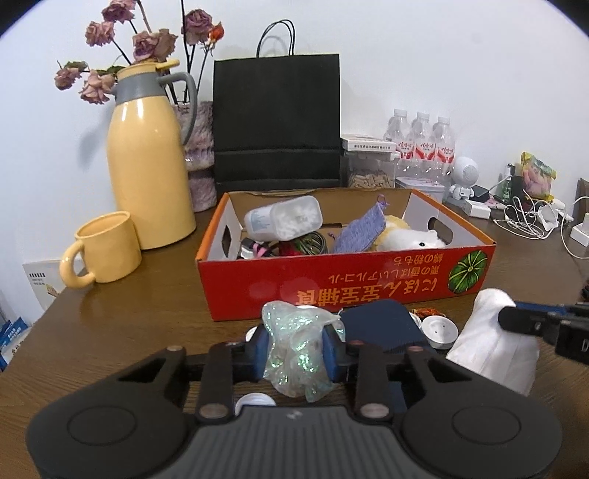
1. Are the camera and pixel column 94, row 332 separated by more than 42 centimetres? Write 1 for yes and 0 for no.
0
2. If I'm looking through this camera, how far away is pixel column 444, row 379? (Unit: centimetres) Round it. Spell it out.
Eight centimetres
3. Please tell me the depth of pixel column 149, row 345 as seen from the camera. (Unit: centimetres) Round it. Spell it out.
Twenty-three centimetres
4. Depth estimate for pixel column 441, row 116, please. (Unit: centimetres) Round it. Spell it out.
Fifty-four centimetres
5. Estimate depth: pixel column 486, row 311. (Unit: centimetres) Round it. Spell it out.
Seventeen centimetres
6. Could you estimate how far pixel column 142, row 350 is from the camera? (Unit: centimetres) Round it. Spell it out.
Twenty-three centimetres
